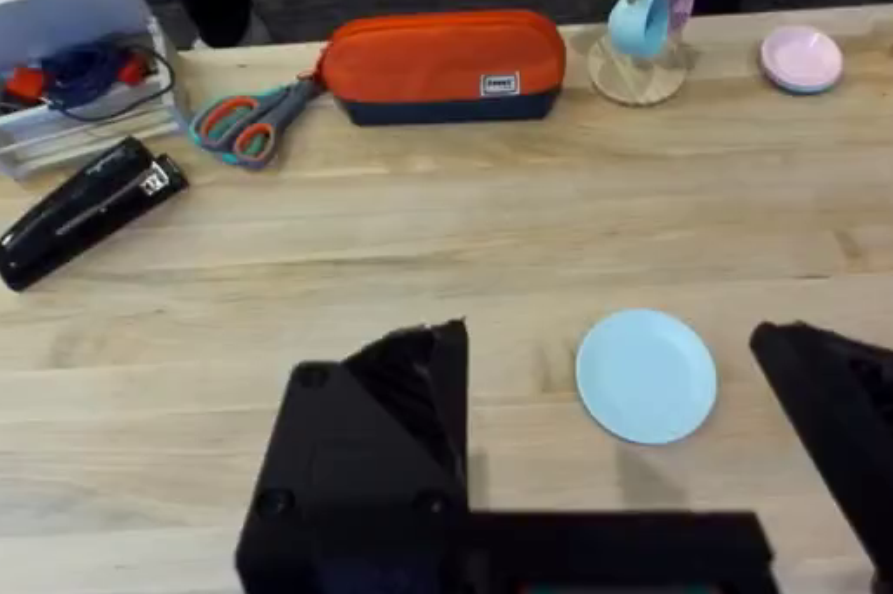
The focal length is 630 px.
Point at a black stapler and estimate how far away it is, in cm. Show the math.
Location: (87, 212)
Edges: (64, 182), (100, 239)
Size in pixels = sqrt((100 - 64)^2 + (239 - 182)^2) = 67 px
Physical size ≈ 6.2 cm
Depth = focal length * physical size / size in pixels = 630 * 6.2 / 67 = 58.3 cm
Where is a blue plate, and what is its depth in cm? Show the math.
Location: (647, 374)
Edges: (575, 385), (717, 369)
Size in pixels = sqrt((717 - 575)^2 + (385 - 369)^2) = 143 px
Physical size ≈ 11.7 cm
Depth = focal length * physical size / size in pixels = 630 * 11.7 / 143 = 51.5 cm
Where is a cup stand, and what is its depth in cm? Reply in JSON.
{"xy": [638, 84], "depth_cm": 64.6}
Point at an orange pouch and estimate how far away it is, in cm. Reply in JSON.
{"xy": [443, 63], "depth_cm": 59.1}
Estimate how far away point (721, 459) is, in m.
0.503
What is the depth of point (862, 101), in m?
0.634
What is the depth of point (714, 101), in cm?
64.2
